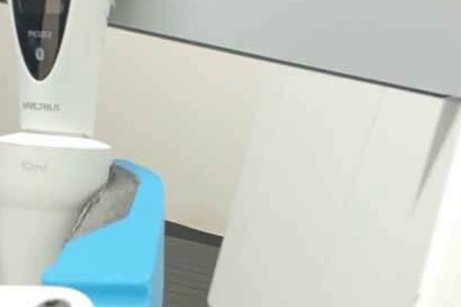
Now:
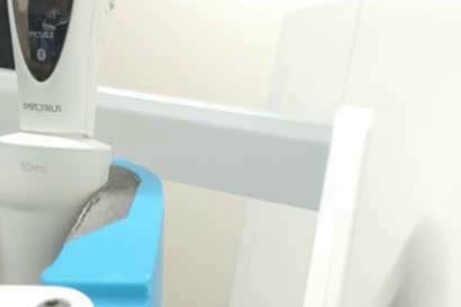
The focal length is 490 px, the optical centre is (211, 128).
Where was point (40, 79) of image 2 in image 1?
moved
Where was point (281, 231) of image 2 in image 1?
[318, 133]
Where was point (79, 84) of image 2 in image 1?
moved
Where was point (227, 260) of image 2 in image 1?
[216, 164]
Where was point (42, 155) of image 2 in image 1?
moved
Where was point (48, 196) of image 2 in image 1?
moved
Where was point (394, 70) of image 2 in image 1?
out of view
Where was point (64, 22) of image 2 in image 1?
moved
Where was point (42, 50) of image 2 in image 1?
moved
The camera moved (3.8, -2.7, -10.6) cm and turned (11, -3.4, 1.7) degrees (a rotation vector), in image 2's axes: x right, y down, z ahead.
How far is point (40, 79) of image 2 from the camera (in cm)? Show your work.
Same point in image 1: it moved, so can't triangulate
Depth by eye ≈ 11.3 cm
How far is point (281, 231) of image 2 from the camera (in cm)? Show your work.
Same point in image 1: (318, 133)
Lens distortion: small
Corrected for the turn = (318, 133) rotated by (-11, 3.4, -1.7) degrees = (353, 225)
Shift in x = 353 − 281 = 72 px
Pixels from centre = 353 − 211 = 142 px
Depth = (focal length × move right − pixels from centre × move ahead) / shift = (490 × 3.8 − 142 × (-10.6)) / 72 = (1862 − (-1505.2)) / 72 = 3367.2 / 72 = 46.8 cm
